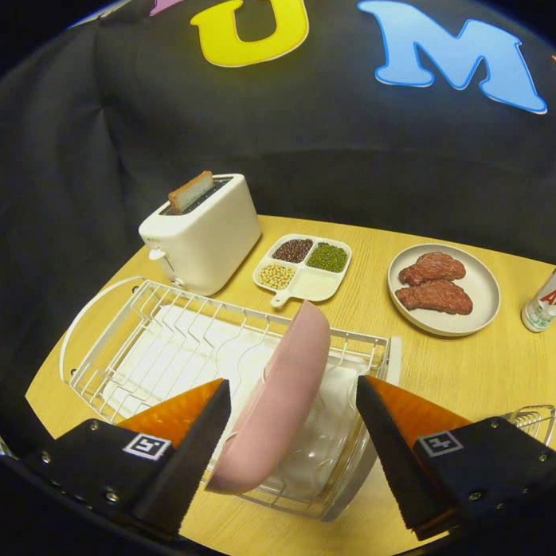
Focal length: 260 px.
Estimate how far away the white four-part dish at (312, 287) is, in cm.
46.4
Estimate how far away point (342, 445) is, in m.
0.238
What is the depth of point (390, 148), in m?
0.433
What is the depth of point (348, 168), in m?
0.497
